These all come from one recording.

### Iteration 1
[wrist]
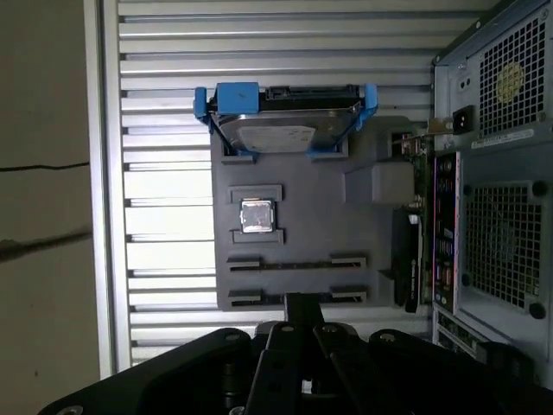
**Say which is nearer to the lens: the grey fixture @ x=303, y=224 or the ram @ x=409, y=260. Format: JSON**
{"estimate": "ram"}

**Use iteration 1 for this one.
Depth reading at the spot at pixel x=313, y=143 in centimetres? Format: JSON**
{"estimate_cm": 31.5}


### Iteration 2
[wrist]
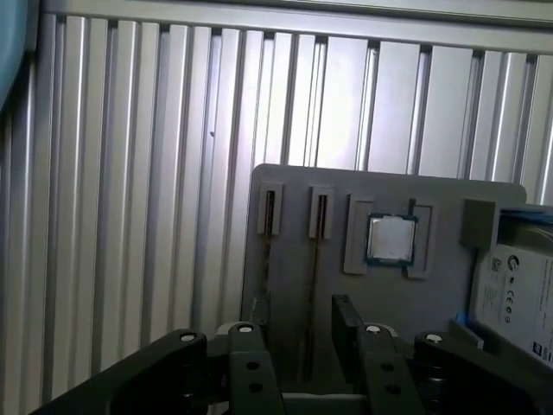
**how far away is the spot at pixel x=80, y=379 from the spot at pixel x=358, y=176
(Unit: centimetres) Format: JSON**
{"estimate_cm": 27.6}

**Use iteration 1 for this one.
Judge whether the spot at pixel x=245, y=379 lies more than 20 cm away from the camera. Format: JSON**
{"estimate": false}


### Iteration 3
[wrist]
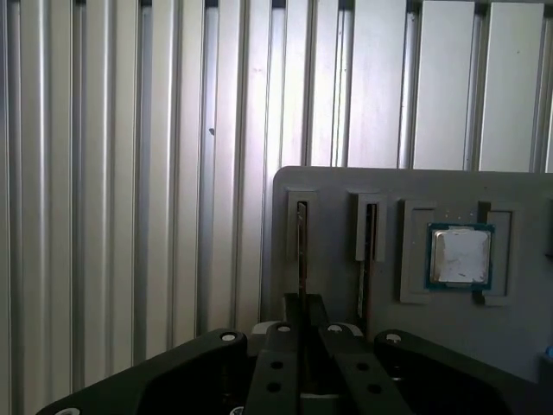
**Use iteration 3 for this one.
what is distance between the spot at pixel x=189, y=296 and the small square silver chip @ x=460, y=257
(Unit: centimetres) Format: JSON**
{"estimate_cm": 15.8}

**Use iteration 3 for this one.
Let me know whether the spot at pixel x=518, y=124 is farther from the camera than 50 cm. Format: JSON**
{"estimate": false}

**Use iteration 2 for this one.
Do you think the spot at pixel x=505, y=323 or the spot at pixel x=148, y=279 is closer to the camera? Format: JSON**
{"estimate": "spot at pixel x=505, y=323"}

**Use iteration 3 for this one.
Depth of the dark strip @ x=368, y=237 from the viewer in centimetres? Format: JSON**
{"estimate_cm": 18.7}

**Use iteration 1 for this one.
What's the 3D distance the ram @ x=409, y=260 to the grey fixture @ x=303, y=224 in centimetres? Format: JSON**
{"estimate_cm": 11.4}

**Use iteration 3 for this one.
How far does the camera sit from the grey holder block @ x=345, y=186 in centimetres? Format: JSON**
{"estimate_cm": 19.3}

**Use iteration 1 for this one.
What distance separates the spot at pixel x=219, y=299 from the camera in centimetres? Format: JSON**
{"estimate_cm": 37.2}

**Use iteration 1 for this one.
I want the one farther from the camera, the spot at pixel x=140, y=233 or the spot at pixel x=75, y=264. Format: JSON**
{"estimate": "spot at pixel x=75, y=264"}

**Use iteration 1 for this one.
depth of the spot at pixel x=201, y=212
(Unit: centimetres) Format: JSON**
{"estimate_cm": 37.4}

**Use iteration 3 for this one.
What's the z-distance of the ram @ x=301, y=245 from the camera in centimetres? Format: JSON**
{"estimate_cm": 18.3}

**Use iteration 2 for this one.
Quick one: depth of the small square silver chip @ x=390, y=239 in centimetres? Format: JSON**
{"estimate_cm": 24.5}

